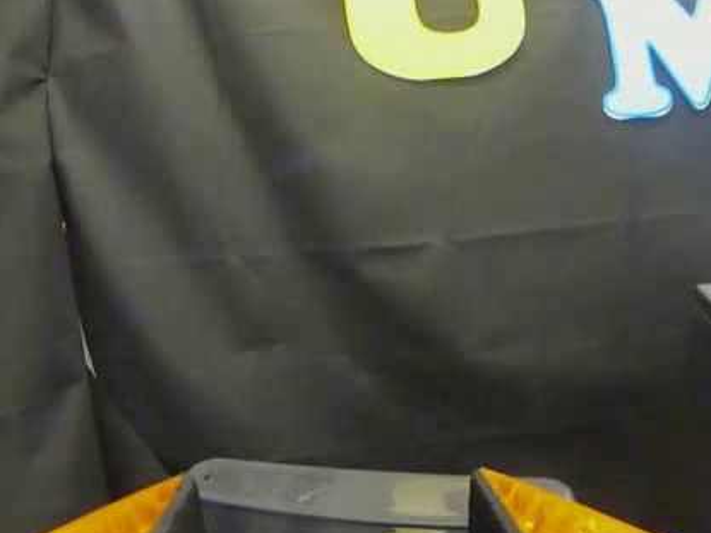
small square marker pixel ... no small square marker in view
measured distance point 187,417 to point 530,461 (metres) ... 0.59
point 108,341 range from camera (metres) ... 0.84
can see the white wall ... false
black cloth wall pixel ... 293,263
